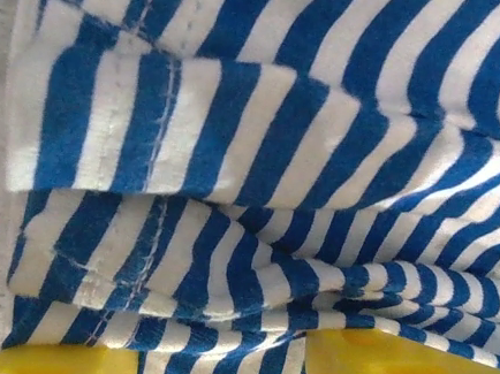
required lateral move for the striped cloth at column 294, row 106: right
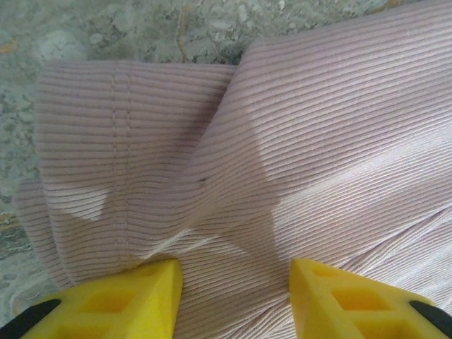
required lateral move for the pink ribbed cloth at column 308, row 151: right
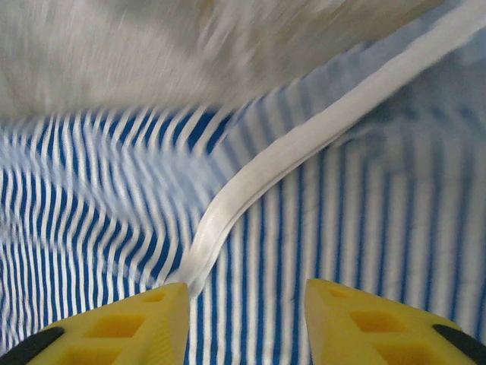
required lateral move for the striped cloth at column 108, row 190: left
